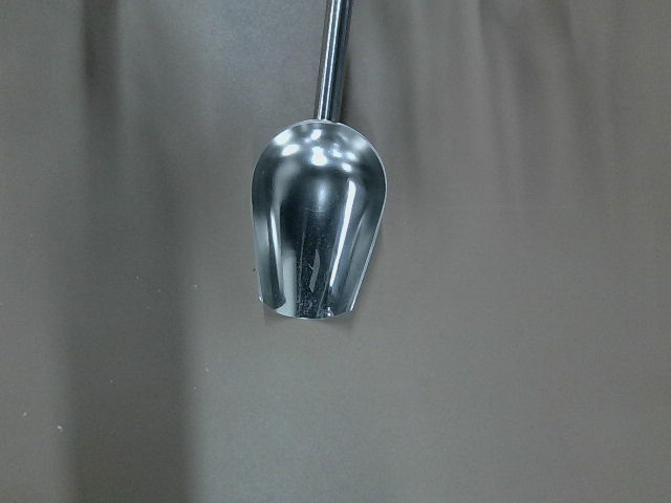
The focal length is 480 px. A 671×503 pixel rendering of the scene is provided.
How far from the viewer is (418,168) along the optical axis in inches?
15.46

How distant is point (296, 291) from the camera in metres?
0.36

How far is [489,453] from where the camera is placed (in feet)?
1.27

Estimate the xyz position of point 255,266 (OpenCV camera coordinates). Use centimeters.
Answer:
(-6.3, 1.3, 37.5)

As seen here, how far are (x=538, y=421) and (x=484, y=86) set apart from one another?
0.28 m

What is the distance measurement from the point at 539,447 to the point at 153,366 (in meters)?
0.31

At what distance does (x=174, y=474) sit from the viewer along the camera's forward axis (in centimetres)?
36.2

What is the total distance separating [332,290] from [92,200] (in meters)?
0.19

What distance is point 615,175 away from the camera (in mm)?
410

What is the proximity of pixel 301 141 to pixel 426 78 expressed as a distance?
131mm

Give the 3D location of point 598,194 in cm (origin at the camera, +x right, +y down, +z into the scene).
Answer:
(22.0, -4.7, 40.8)

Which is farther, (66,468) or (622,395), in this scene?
(622,395)

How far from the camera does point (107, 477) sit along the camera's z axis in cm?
35.7

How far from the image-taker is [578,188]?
0.41m

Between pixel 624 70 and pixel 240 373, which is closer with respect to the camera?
pixel 240 373

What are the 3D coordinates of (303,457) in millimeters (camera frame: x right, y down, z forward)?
(-26, 160, 373)

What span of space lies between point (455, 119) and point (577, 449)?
288mm

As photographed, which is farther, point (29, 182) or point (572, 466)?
point (572, 466)

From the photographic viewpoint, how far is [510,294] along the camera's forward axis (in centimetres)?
39.6

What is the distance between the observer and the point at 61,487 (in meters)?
0.35

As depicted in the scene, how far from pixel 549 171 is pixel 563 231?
0.167 ft
